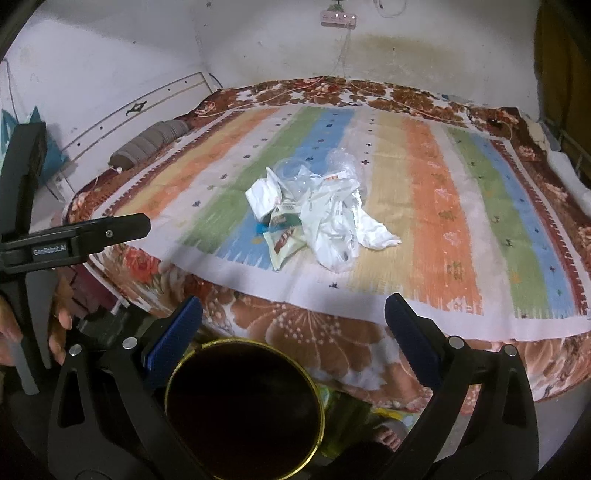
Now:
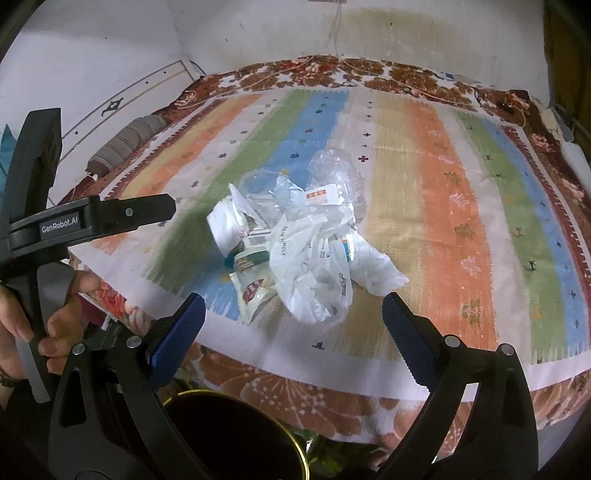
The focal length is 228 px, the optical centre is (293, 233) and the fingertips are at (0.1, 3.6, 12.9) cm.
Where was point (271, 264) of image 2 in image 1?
[301, 216]
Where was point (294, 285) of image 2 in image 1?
[319, 230]
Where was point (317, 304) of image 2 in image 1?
[333, 250]
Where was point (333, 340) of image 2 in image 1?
[345, 282]
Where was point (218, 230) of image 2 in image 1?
[255, 201]
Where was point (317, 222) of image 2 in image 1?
[334, 190]
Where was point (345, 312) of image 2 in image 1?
[354, 261]
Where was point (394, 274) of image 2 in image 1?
[390, 238]
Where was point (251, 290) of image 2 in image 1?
[283, 239]
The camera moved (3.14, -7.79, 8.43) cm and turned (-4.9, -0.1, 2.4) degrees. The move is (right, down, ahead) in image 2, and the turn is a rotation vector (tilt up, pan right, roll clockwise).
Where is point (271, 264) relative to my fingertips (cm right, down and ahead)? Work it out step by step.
Match in image 1: (301, 216)
Lens distortion: small
Without the rotation = (301, 216) rotated by (4.9, 0.1, -2.4) degrees = (300, 196)
Parallax in y = 196 - 264 = -68 px
Pixels from centre = 196 - 233 = -37 px
Depth = (focal length × move down - pixels from centre × move ahead) / parallax = (228 × (-7.79) - (-37) × 8.43) / (-68) = (-1776.12 - (-311.91)) / (-68) = -1464.21 / (-68) = 21.5 cm
Right of the camera = (x - centre x) × depth / focal length = (271 - 293) × 21.5 / 228 = -2.1 cm
Down from the camera = (y - centre y) × depth / focal length = (264 - 233) × 21.5 / 228 = 2.9 cm
Offset = (right, down, depth) - fingertips = (-2.1, 2.9, 21.5) - (0.1, 3.6, 12.9) = (-2.2, -0.7, 8.6) cm
If I closed now, would that point be between the fingertips? no
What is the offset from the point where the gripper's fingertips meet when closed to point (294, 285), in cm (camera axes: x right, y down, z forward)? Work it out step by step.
Match in image 1: (319, 230)
Lens distortion: small
Without the rotation = (319, 230) rotated by (4.9, 0.1, -2.4) degrees = (319, 209)
Parallax in y = 209 - 285 = -76 px
Pixels from centre = 209 - 233 = -24 px
Depth = (focal length × move down - pixels from centre × move ahead) / parallax = (228 × (-7.79) - (-24) × 8.43) / (-76) = (-1776.12 - (-202.32)) / (-76) = -1573.8 / (-76) = 20.7 cm
Right of the camera = (x - centre x) × depth / focal length = (294 - 293) × 20.7 / 228 = 0.1 cm
Down from the camera = (y - centre y) × depth / focal length = (285 - 233) × 20.7 / 228 = 4.7 cm
Offset = (right, down, depth) - fingertips = (0.1, 4.7, 20.7) - (0.1, 3.6, 12.9) = (0.0, 1.1, 7.8) cm
If I closed now, would that point be between the fingertips? no
